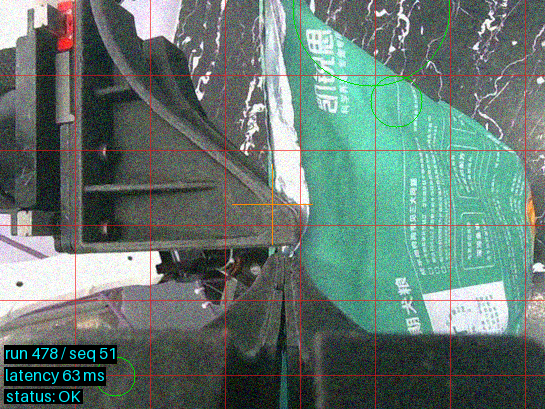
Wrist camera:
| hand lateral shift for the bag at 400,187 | right 5.5 centimetres |
